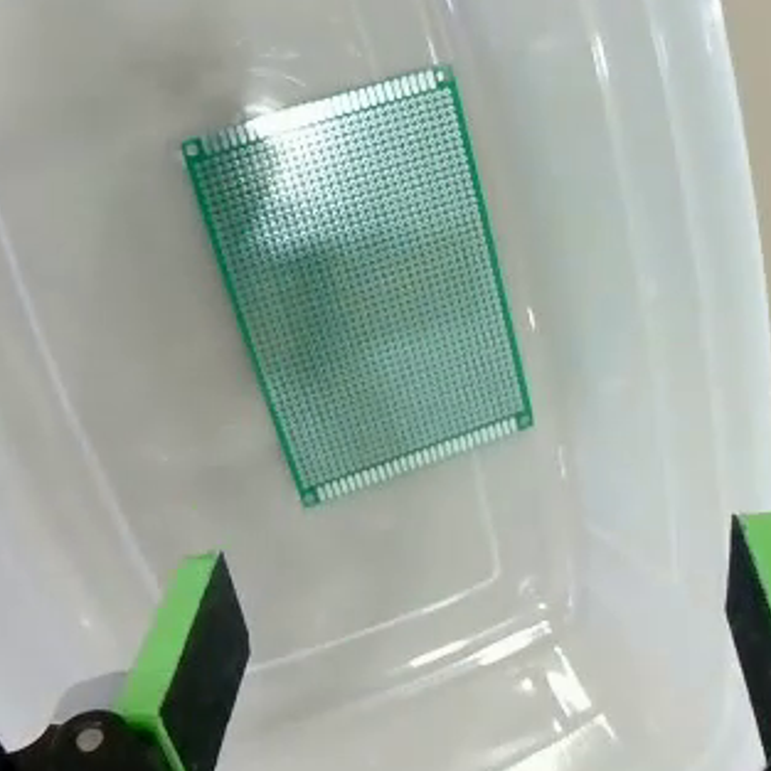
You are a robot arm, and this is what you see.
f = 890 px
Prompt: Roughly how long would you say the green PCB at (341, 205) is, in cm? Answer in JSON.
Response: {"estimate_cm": 12.1}

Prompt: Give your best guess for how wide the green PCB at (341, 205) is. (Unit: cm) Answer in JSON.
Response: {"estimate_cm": 8.1}

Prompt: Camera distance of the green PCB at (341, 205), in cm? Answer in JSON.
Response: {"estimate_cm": 26.0}

